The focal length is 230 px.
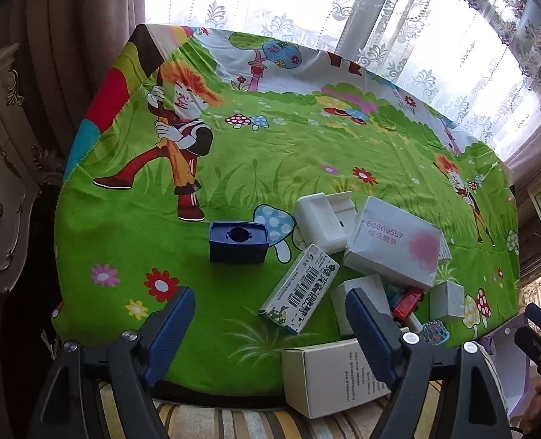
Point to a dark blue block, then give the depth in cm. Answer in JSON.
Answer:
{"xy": [237, 241], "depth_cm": 19.2}

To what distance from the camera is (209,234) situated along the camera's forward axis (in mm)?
181

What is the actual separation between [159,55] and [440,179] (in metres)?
0.554

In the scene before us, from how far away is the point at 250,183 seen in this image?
256mm

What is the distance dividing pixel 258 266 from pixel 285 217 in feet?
0.207

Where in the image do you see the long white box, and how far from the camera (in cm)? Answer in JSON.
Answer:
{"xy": [332, 376], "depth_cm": 12.1}

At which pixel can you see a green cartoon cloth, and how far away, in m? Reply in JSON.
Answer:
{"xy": [235, 162], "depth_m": 0.268}

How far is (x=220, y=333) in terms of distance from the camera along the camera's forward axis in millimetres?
167

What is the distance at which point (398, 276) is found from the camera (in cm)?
17.3

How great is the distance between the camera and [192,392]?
136 millimetres

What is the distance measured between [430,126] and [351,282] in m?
0.607

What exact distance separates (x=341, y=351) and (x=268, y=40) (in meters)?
0.588

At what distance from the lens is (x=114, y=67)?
0.169 metres

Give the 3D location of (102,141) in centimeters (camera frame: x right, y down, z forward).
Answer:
(-16.4, -7.8, 17.4)

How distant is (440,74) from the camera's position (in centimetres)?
47.3

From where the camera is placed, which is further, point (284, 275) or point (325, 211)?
point (325, 211)

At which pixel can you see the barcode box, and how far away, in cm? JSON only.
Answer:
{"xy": [299, 289], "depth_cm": 17.6}

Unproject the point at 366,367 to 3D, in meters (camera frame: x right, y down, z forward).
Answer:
(0.067, 0.103, 0.127)

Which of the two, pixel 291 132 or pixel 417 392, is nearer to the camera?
pixel 417 392

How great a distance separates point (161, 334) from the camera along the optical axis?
7.3 centimetres

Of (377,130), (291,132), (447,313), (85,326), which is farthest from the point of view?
(377,130)
